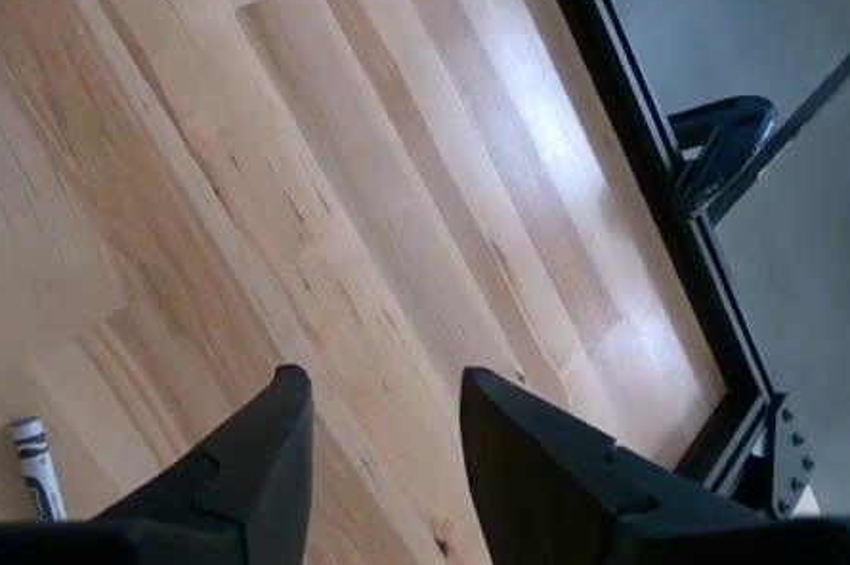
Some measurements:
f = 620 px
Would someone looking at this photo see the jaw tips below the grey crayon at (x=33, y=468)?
no
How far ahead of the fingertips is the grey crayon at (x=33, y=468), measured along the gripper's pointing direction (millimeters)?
65
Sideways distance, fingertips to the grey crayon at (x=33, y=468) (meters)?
left 0.107
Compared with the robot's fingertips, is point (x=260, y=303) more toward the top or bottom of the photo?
top
